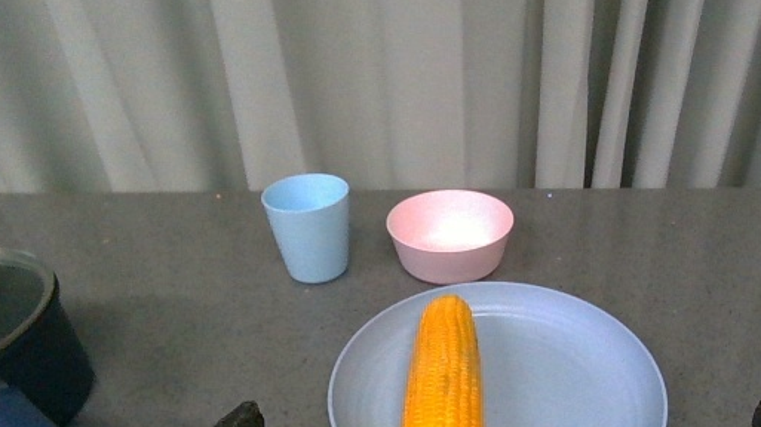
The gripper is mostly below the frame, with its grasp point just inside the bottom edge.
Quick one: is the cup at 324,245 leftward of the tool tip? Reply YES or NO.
YES.

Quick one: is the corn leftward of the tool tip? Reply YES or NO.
YES.

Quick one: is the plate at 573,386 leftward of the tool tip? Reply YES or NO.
NO.

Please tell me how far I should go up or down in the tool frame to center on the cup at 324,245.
Down: 0.162 m.

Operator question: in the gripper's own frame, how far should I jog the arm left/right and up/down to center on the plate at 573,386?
Right: 0.074 m, then down: 0.206 m.

